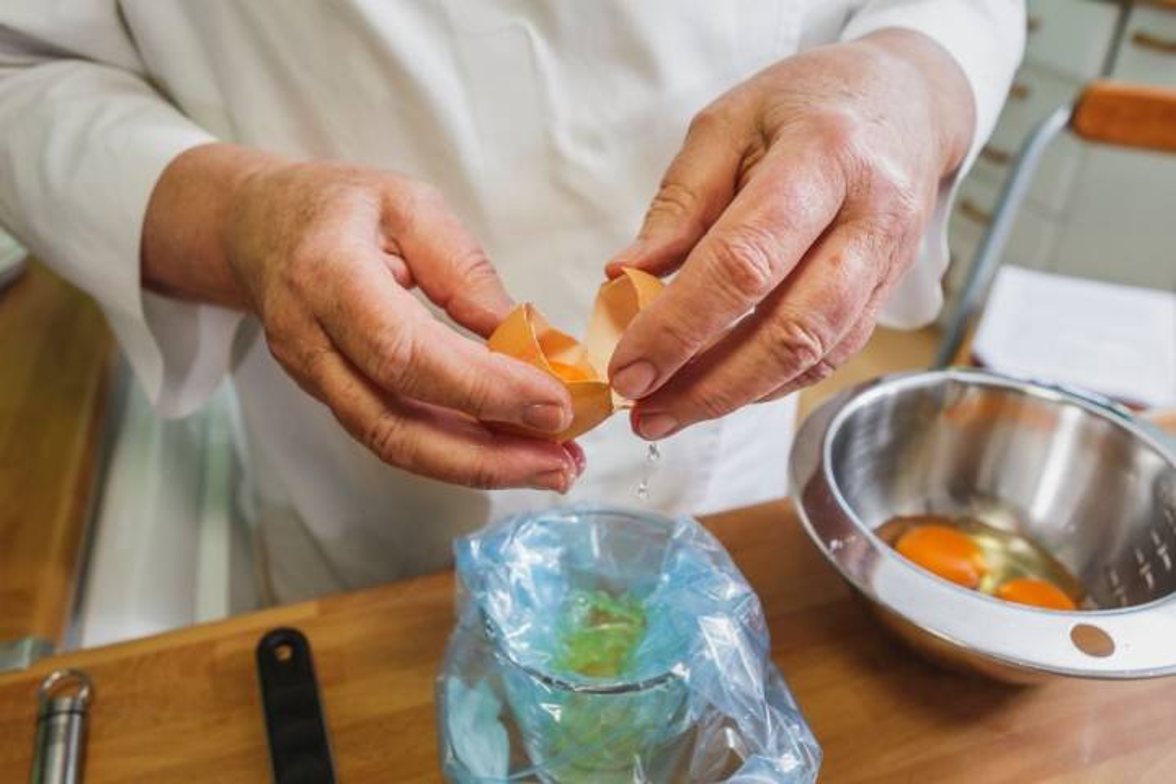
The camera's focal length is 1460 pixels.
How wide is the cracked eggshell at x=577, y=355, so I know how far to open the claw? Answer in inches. Approximately 2.0 inches.
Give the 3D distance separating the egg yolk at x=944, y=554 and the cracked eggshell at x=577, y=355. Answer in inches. Looks like 7.3 inches.
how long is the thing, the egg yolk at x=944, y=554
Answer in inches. It's about 1.5 inches long.
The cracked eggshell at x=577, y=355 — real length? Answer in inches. I make the cracked eggshell at x=577, y=355 about 3.0 inches.
